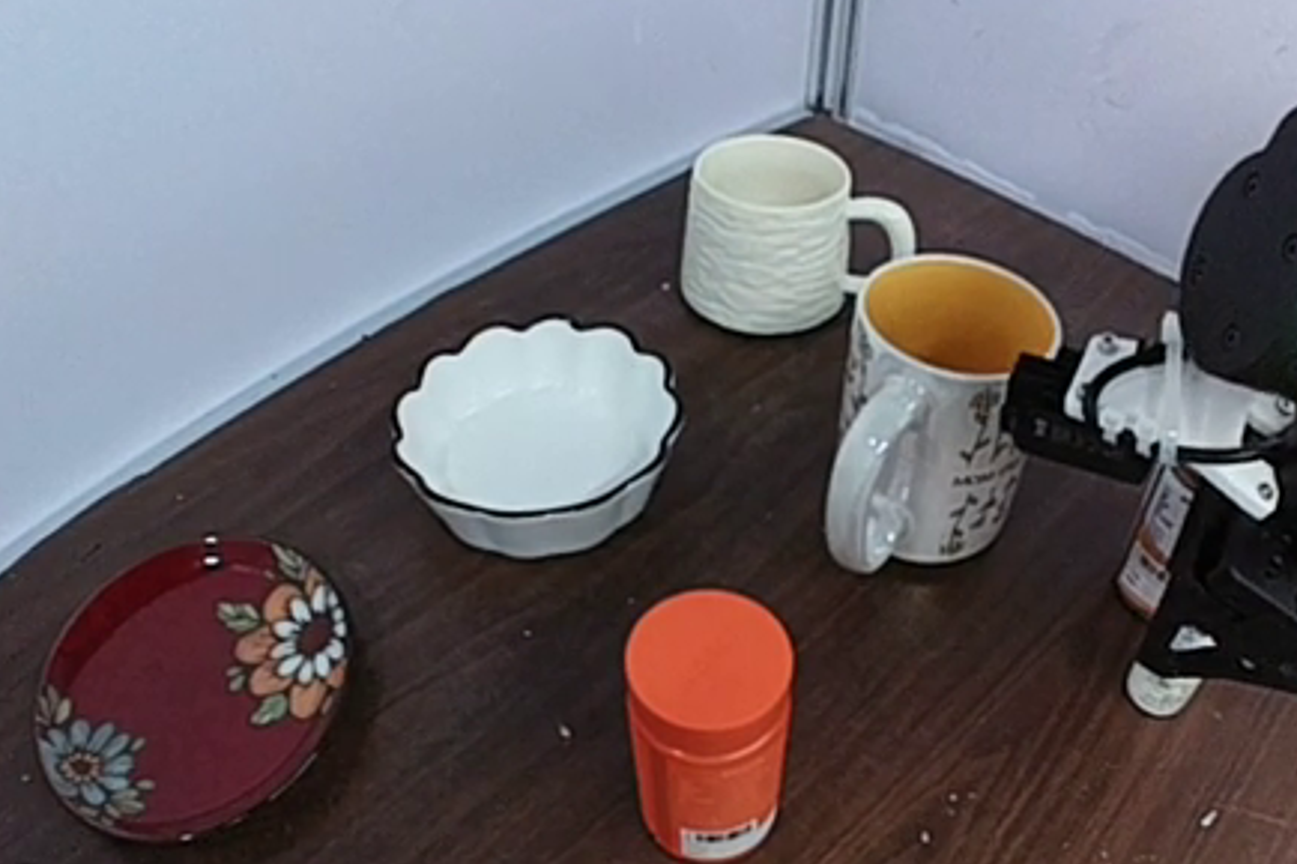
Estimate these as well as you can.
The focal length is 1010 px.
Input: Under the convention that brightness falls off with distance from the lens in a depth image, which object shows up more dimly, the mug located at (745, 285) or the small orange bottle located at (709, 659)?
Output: the mug
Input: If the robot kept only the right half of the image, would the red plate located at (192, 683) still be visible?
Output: no
